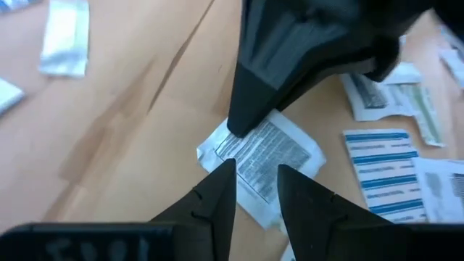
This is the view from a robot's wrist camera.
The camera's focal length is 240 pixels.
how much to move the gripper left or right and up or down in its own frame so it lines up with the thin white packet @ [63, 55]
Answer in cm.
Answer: left: 10.9, up: 5.1
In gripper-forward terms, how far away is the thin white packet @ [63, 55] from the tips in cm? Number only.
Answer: 4.5
